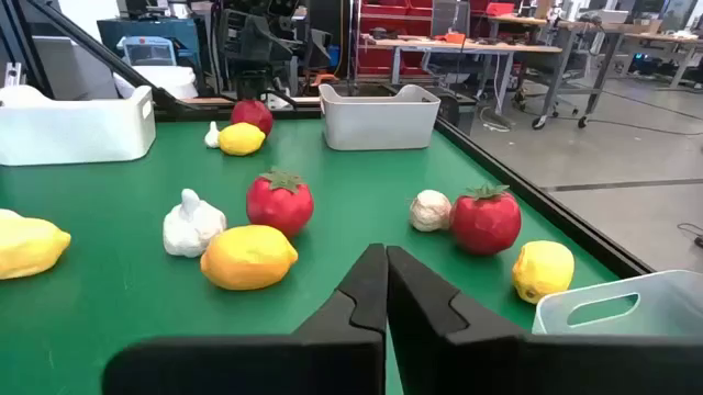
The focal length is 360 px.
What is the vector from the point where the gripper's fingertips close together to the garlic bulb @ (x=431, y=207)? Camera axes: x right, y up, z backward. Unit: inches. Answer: (2.9, 0.4, -10.6)
